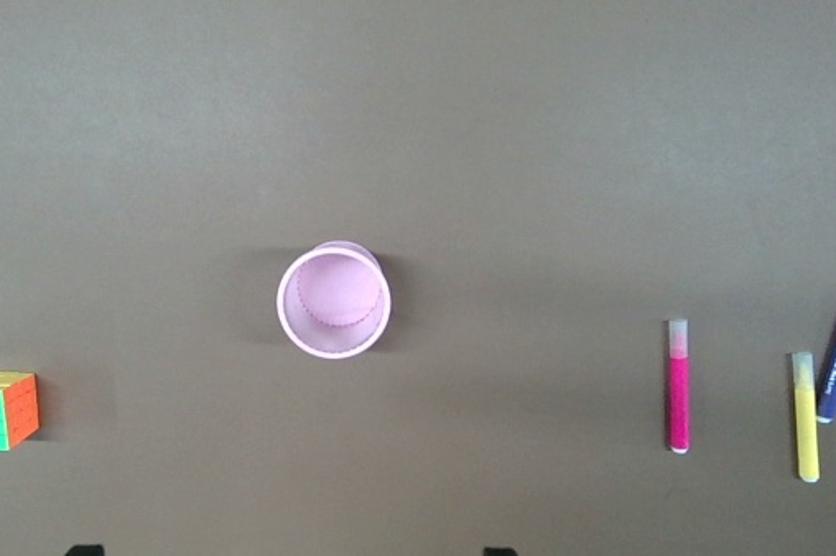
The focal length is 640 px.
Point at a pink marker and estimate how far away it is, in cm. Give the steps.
Position in the image: (678, 324)
Edges: (678, 319), (680, 453)
Apparent size = √((680 - 678)² + (453 - 319)²) = 134 px
Actual size ≈ 13.0 cm
Depth = focal length × actual size / apparent size = 640 × 13.0 / 134 = 62.1 cm
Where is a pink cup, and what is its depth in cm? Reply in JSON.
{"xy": [334, 298], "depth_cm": 59.3}
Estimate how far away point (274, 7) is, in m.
0.54
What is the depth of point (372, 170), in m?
0.57
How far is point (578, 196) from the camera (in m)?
0.57
